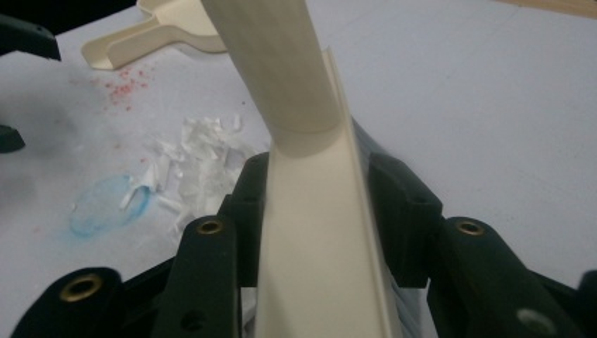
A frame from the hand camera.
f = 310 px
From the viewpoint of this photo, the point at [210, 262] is 6 centimeters away.
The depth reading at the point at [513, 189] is 17 centimeters.
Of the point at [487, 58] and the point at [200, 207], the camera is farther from the point at [487, 58].
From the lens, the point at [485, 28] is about 28 centimeters away.
